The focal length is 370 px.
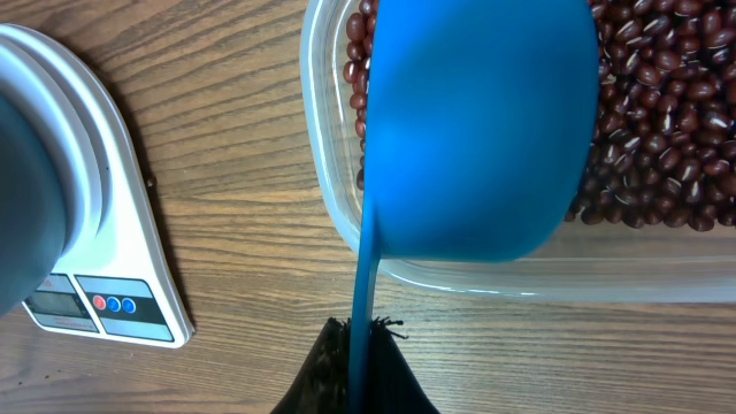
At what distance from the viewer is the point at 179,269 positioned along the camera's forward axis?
10.22 inches

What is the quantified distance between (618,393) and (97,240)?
0.321m

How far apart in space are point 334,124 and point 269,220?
0.389 feet

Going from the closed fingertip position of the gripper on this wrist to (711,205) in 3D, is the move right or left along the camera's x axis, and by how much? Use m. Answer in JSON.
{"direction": "right", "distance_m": 0.108}

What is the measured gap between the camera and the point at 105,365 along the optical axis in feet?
1.063

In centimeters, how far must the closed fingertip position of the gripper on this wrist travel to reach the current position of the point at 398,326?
13.5

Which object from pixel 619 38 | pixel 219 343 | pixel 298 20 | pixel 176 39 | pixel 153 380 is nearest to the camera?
pixel 619 38

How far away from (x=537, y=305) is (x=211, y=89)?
0.695ft

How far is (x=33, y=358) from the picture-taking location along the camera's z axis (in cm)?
35.2

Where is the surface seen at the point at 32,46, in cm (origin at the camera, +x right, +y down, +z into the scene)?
(-18.2, -8.7, 20.3)

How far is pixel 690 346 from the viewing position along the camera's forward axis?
178 millimetres

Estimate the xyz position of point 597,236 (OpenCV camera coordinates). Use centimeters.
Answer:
(10.9, 1.5, 17.4)

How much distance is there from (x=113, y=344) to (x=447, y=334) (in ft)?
0.918

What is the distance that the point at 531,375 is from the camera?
0.207m

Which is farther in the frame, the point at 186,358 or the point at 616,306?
the point at 186,358

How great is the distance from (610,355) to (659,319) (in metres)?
0.030

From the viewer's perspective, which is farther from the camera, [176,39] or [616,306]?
[176,39]

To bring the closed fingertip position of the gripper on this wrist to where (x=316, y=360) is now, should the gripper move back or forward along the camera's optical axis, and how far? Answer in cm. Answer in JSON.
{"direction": "back", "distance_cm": 2.5}

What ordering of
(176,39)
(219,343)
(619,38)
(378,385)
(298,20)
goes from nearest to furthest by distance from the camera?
1. (378,385)
2. (619,38)
3. (298,20)
4. (176,39)
5. (219,343)

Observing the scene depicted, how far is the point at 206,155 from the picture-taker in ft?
0.731

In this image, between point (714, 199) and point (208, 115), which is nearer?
point (714, 199)

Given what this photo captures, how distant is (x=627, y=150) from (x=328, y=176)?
0.319 feet

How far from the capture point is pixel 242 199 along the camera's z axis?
0.739 feet

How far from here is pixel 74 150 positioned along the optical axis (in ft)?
0.657

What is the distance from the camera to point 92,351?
1.058ft

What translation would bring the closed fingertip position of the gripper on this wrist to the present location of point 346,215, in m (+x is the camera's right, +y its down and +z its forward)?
(-0.006, -0.031, 0.033)

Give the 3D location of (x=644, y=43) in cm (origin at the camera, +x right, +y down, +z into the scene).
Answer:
(8.5, -4.9, 11.2)
